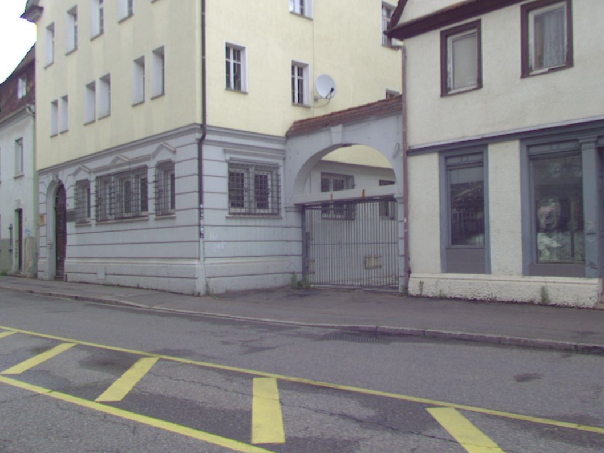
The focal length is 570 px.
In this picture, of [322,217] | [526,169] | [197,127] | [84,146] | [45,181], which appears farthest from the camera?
[45,181]

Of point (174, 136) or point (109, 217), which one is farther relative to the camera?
point (109, 217)

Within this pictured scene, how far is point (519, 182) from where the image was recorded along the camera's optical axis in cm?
1228

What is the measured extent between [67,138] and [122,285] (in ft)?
22.7

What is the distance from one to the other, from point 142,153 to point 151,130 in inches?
39.4

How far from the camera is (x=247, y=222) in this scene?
54.3 ft

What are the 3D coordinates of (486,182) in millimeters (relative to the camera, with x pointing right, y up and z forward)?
(4229, 983, 13048)

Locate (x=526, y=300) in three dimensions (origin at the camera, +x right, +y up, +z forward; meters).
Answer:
(4.73, -1.53, 12.00)

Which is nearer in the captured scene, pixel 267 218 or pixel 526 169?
pixel 526 169

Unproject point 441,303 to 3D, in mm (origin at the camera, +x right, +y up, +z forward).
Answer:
(3254, -1738, 13254)

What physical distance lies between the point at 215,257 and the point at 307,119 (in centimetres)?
539

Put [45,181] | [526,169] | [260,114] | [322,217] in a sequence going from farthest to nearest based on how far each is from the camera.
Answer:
[45,181]
[322,217]
[260,114]
[526,169]

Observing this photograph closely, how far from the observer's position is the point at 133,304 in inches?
570

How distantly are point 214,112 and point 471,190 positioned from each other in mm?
7188

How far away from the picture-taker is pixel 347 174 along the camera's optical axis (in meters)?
19.7

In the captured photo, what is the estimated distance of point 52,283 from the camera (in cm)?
2295

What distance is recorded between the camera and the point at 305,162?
17134 millimetres

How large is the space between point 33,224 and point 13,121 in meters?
5.07

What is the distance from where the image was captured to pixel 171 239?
16383 mm

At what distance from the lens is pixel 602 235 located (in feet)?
36.7

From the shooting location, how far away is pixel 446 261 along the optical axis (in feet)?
44.6

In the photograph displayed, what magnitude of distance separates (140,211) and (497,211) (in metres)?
11.0

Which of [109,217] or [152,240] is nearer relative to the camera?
[152,240]
